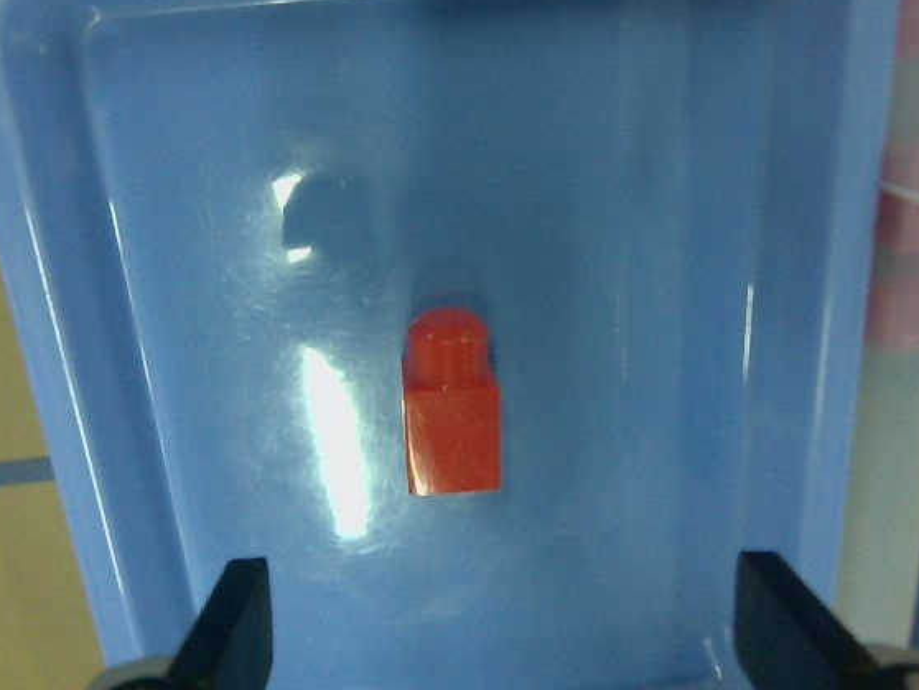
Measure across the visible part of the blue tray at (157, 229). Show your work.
True size ≈ 25.6 cm
Edges: (10, 294), (865, 294)
Apparent size = 865 − 10 = 855 px
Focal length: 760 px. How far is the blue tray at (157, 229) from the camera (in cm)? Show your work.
Distance = focal length × true size ÷ apparent size = 760 × 25.6 ÷ 855 = 22.8 cm
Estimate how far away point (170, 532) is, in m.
0.27
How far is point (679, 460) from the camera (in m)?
0.28
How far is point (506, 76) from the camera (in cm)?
23.9
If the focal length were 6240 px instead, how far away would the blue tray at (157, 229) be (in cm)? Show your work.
Distance = focal length × true size ÷ apparent size = 6240 × 25.6 ÷ 855 = 186.8 cm
